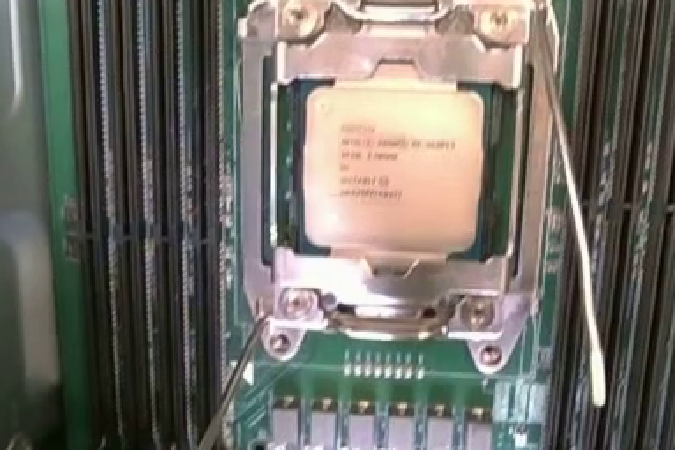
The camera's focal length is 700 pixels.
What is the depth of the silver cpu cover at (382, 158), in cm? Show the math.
Real size ~ 7.6 cm
Edges: (240, 156), (547, 161)
Size in pixels = sqrt((547 - 240)**2 + (161 - 156)**2) = 307 px
Distance = focal length * real size / size in pixels = 700 * 7.6 / 307 = 17.3 cm
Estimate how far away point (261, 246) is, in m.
0.178
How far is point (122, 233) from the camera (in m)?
0.180
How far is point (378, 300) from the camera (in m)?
0.175
